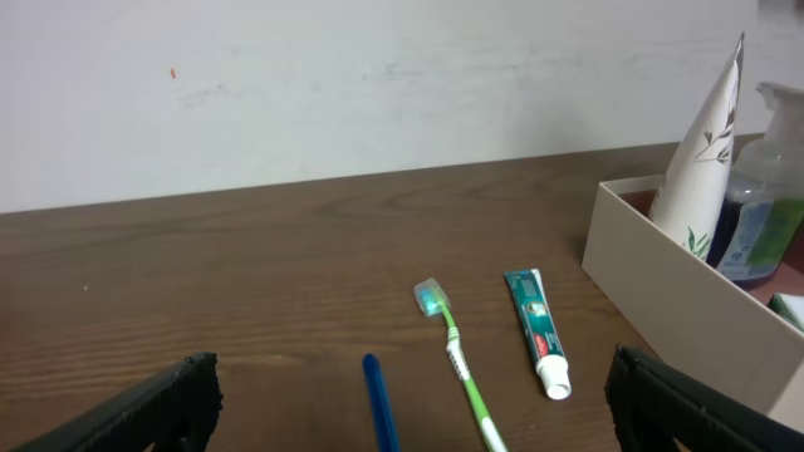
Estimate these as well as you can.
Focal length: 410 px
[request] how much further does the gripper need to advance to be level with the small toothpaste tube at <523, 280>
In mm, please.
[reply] 238
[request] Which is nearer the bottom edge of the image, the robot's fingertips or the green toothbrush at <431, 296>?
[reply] the robot's fingertips
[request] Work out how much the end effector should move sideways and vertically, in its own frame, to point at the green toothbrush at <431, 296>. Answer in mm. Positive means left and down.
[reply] [-23, 143]
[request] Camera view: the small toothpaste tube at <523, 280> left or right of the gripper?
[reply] right
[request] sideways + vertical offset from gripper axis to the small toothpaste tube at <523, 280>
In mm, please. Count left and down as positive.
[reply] [-106, 133]
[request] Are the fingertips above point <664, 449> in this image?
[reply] yes
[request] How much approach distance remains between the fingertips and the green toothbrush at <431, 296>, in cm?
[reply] 22.7
